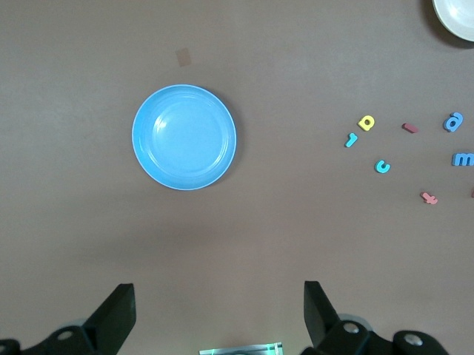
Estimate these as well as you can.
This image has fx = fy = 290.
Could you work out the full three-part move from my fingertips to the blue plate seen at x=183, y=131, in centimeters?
9.8 to the left; 12.3 up; 40.2 forward

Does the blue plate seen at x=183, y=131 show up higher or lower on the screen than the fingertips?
higher

